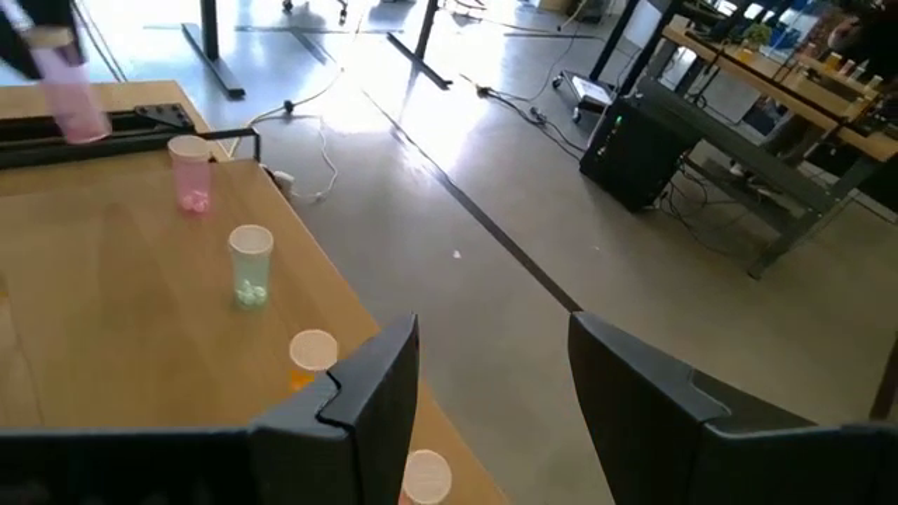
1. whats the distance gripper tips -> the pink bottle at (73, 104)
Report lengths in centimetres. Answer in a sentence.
The separation between the fingertips and the pink bottle at (73, 104) measures 31.3 cm.
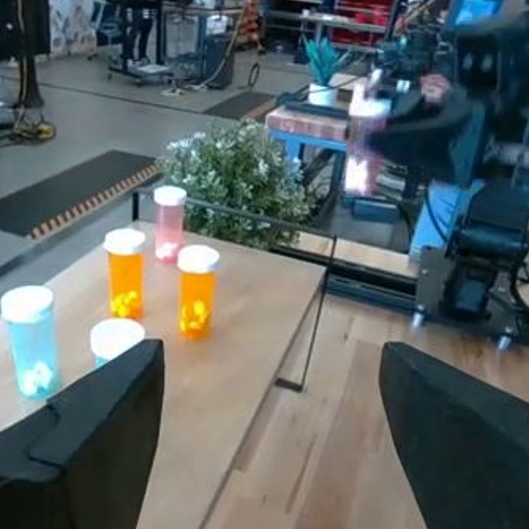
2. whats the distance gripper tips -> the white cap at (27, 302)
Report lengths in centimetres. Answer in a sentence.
The separation between the fingertips and the white cap at (27, 302) measures 20.7 cm.
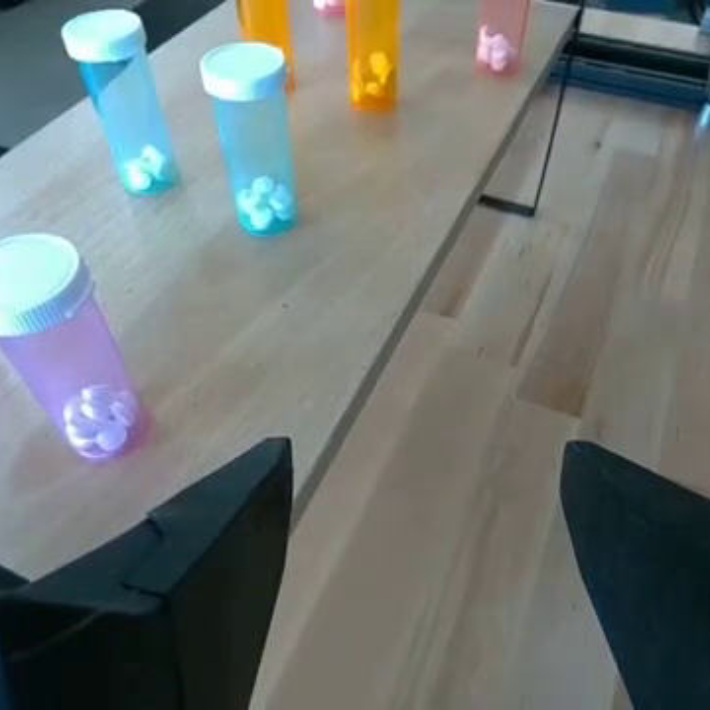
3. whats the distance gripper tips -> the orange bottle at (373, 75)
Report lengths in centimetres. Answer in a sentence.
The separation between the fingertips and the orange bottle at (373, 75) measures 23.1 cm.
